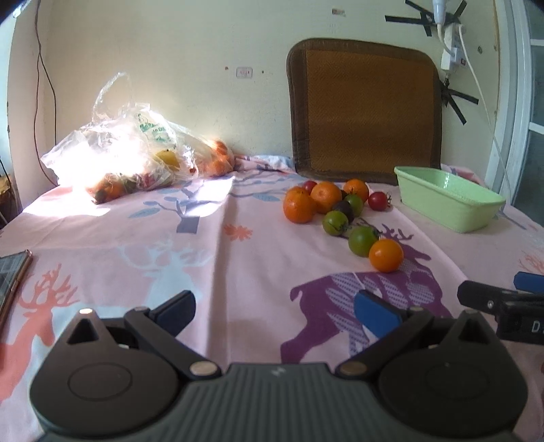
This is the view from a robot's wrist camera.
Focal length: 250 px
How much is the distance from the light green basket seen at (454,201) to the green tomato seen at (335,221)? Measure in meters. 0.173 meters
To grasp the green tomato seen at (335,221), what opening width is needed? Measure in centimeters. 2.7 centimeters
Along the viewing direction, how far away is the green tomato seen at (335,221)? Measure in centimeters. 25.9 centimeters
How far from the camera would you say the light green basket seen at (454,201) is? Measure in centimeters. 27.2 centimeters
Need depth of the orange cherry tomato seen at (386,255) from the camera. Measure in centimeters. 20.4 centimeters
